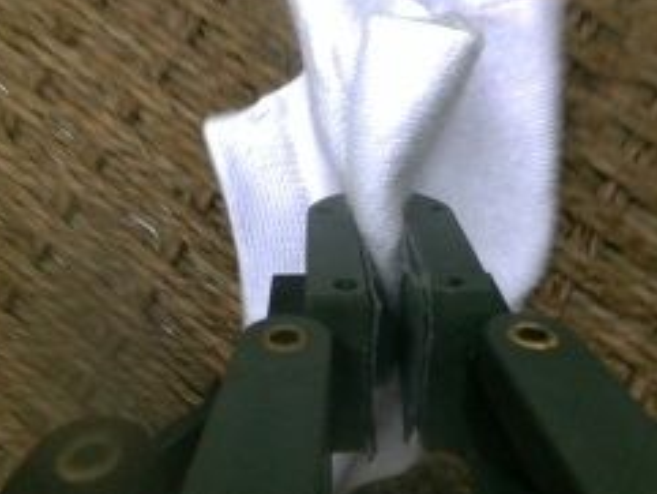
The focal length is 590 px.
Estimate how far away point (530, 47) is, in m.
0.11
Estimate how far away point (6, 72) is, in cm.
14.3
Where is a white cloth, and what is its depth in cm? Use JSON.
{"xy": [418, 110], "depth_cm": 9.6}
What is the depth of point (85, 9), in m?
0.14
